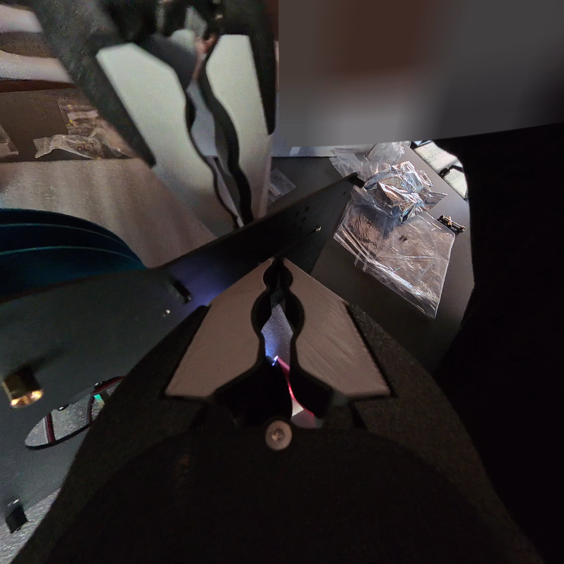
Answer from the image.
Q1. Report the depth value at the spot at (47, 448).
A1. about 11 centimetres

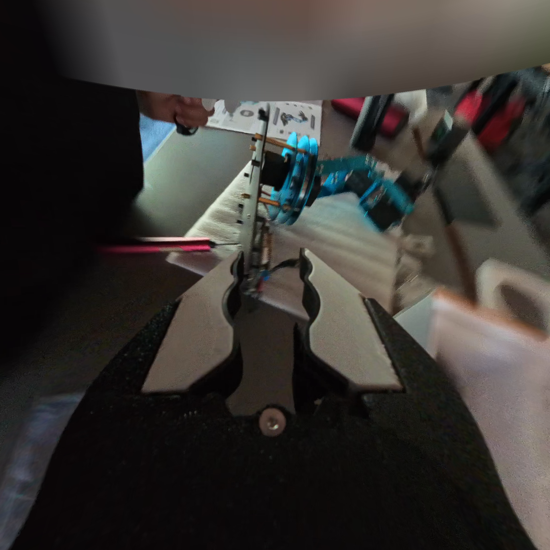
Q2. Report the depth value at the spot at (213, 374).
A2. about 7 centimetres

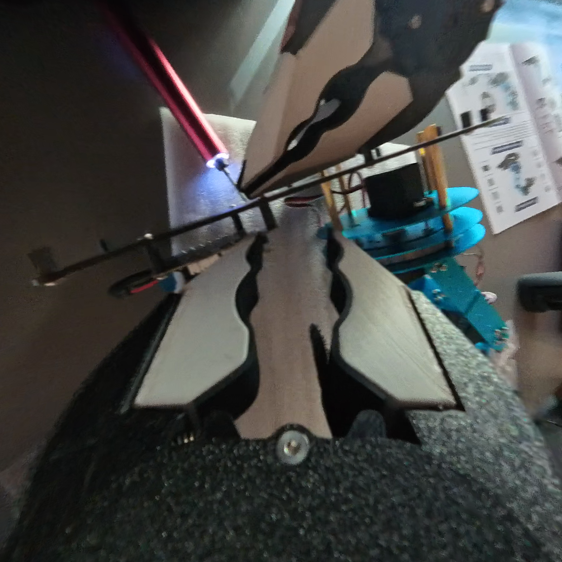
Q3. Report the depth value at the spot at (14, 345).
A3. about 19 centimetres

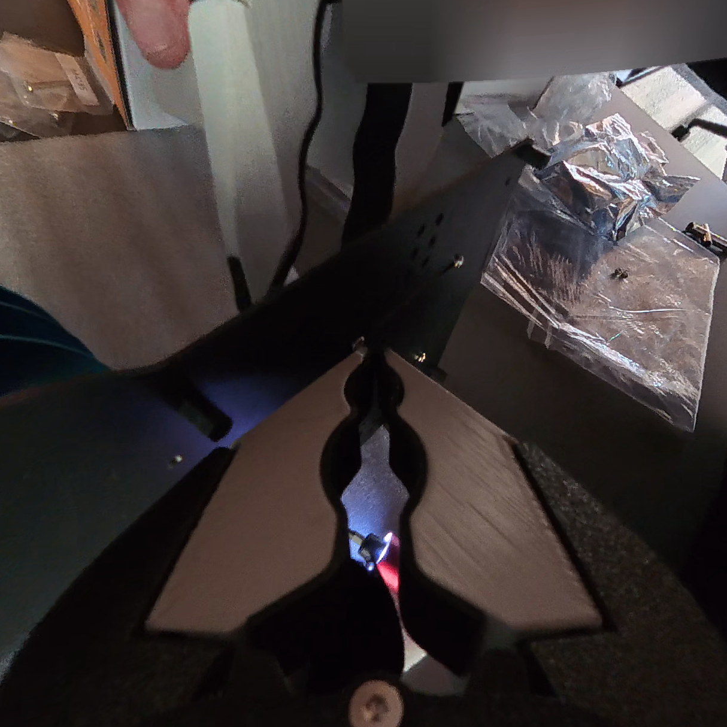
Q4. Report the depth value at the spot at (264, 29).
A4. about 10 centimetres

